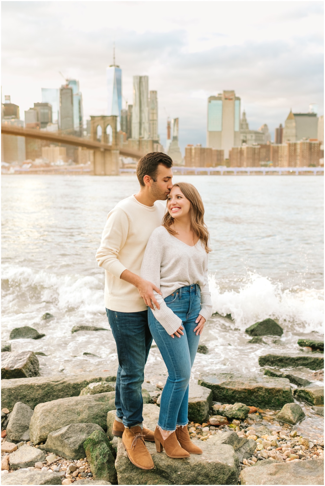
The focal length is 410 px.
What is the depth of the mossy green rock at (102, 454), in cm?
208.2
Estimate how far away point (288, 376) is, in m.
3.471
